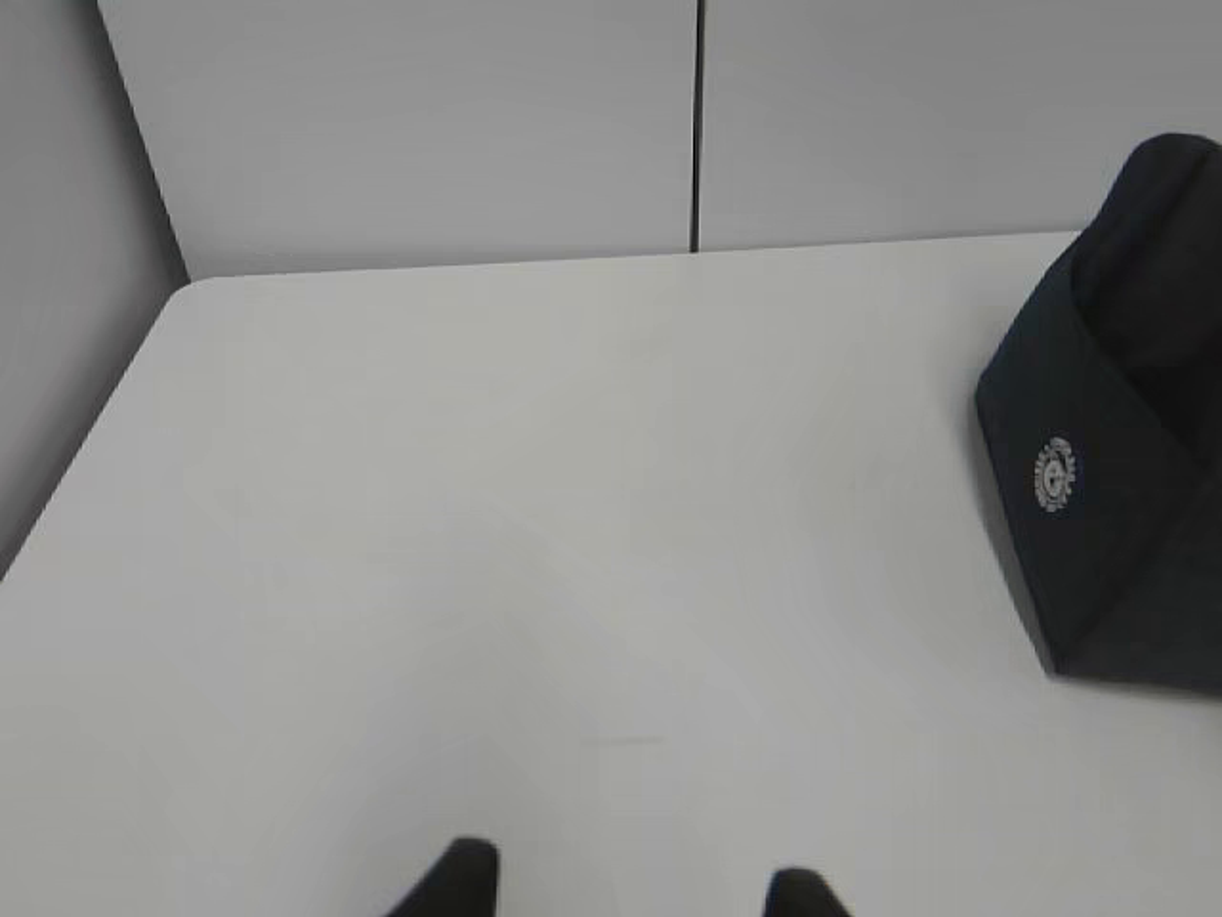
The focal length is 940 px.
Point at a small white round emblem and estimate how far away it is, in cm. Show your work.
Location: (1054, 463)
Endpoints: (1055, 438), (1055, 512)
Size in pixels = 512 - 438 = 74 px
True size ≈ 3.3 cm
Distance from the camera = focal length · true size / size in pixels = 940 · 3.3 / 74 = 41.9 cm
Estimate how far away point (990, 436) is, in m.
0.517
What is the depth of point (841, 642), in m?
0.430
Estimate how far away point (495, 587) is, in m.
0.459
